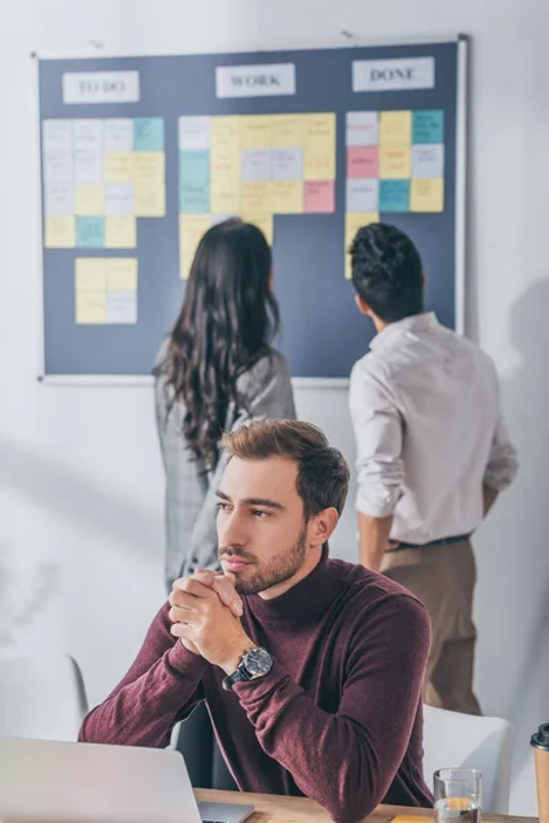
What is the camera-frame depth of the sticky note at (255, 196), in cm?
340.0
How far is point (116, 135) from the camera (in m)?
3.479
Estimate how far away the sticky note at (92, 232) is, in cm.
350.8
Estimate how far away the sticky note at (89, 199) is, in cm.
350.0
